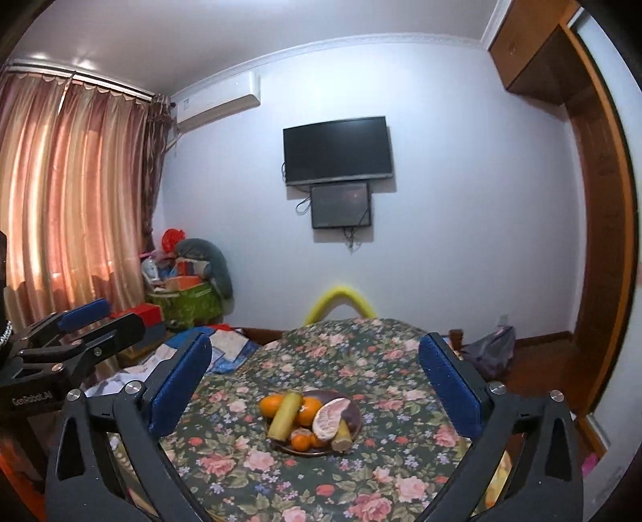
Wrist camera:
(1) The surface at (199, 119) or the surface at (471, 184), farther from camera?
Solution: The surface at (199, 119)
(2) Checking: how far is the surface at (220, 133) from my camera right now? A rough figure will do.
Solution: 178 cm
(3) How far back from the lens is the surface at (419, 161)? A rough figure will do.
Solution: 144 cm
